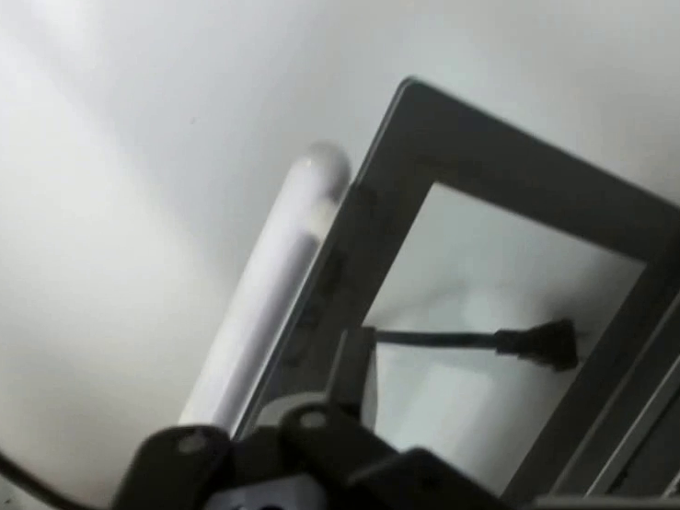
What's the distance from my viewpoint to point (397,424)? Use a full sentence. From the viewpoint of this photo, point (397,424) is 36.1 centimetres away.
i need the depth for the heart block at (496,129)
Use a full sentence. I don't see any heart block in this image.
